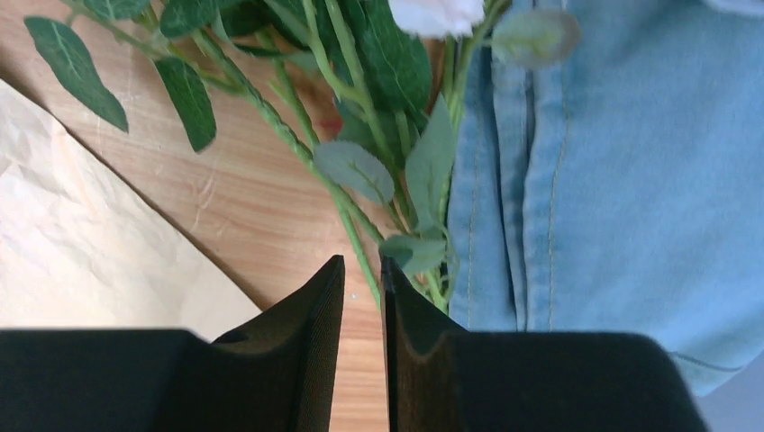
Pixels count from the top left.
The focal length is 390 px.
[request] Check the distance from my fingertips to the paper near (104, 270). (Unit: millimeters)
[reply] 128 millimeters
